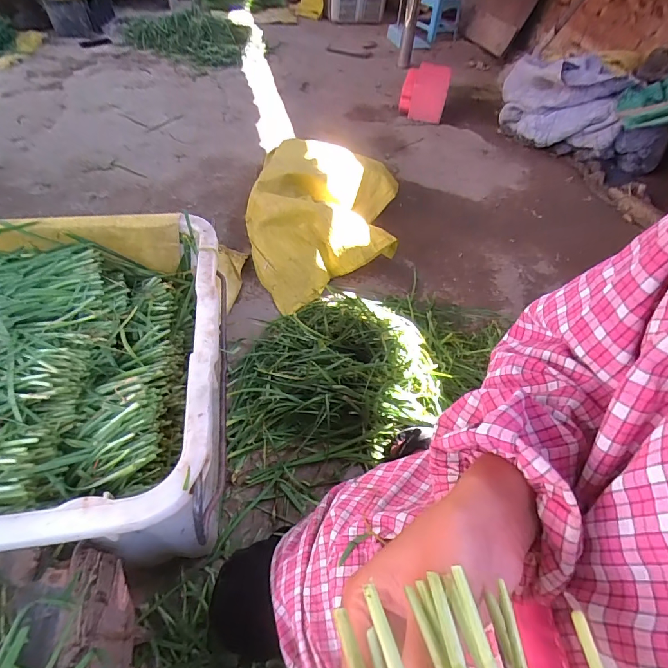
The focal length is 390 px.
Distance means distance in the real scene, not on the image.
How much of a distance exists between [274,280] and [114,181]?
2.338 ft

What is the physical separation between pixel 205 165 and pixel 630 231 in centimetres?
145.6

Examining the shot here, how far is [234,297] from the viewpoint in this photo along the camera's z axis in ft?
3.297

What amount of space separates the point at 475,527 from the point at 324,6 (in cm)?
272.4

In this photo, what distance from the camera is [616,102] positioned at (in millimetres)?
1385

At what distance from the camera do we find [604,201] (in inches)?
55.30

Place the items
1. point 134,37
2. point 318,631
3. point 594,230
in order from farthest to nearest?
point 134,37 > point 594,230 > point 318,631

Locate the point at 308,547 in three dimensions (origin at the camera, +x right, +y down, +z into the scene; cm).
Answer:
(-2.5, 20.6, 38.0)

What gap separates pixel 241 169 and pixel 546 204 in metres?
1.069

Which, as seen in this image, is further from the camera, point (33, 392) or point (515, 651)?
point (33, 392)

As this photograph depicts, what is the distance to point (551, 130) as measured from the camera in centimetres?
152.2

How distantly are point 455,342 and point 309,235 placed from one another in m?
0.467

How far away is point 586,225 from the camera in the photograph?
1.309m

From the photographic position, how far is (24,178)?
1.298 m

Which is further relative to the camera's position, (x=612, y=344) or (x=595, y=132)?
(x=595, y=132)

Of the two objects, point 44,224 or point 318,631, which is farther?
point 44,224

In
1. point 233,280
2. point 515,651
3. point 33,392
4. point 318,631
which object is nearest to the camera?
point 515,651

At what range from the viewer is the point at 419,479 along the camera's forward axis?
363mm

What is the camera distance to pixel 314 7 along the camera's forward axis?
2245mm

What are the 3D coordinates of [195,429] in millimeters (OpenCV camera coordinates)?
(-140, 97, 401)

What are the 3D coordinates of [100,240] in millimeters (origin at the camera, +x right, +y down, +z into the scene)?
(-368, -148, 622)

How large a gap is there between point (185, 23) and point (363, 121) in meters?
1.173

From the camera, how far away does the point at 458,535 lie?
0.168 m
